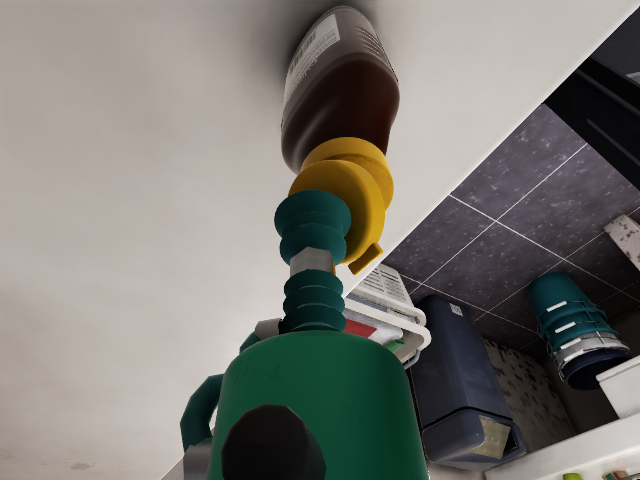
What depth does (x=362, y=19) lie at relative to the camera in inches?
9.30

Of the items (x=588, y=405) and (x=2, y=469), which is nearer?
(x=2, y=469)

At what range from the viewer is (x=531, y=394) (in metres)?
2.062

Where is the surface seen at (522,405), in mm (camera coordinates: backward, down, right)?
(-1952, 841, 1029)

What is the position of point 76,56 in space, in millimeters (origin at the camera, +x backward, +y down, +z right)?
(-270, -129, -171)

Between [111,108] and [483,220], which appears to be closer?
[111,108]

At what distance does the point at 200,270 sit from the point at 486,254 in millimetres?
1565

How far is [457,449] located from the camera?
1.444m

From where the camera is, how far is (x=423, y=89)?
293 mm

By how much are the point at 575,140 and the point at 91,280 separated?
1.518 meters

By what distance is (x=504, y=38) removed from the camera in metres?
0.270

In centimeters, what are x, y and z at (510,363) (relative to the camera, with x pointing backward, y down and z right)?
(-215.3, 69.2, 106.8)

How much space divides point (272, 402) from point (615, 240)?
1921 mm

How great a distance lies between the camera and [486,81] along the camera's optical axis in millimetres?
290

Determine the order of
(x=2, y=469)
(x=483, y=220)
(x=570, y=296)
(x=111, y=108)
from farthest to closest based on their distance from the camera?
(x=570, y=296) > (x=483, y=220) > (x=2, y=469) > (x=111, y=108)

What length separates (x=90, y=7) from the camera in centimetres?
25.0

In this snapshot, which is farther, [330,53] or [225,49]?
[225,49]

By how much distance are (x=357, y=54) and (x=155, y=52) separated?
16.8 cm

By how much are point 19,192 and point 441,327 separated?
1690 mm

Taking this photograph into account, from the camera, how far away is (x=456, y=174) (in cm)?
34.6

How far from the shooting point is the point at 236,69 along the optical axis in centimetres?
27.9

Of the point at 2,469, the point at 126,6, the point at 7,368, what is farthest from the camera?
the point at 2,469

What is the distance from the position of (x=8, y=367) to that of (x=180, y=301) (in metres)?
0.313
